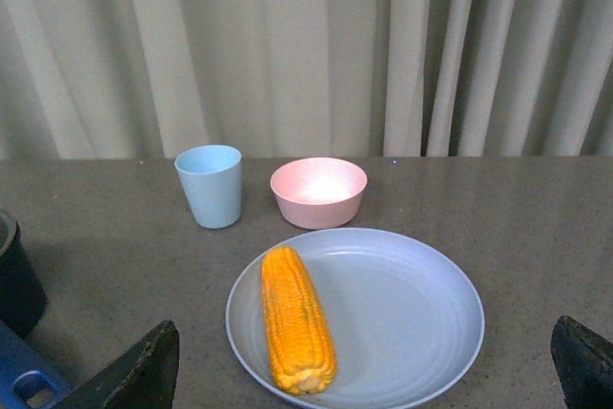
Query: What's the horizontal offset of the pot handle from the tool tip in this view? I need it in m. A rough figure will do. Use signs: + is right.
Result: -0.19
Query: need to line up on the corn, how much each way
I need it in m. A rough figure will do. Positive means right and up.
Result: [-0.03, -0.18]
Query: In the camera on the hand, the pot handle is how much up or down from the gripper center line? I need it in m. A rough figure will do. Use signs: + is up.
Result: -0.14
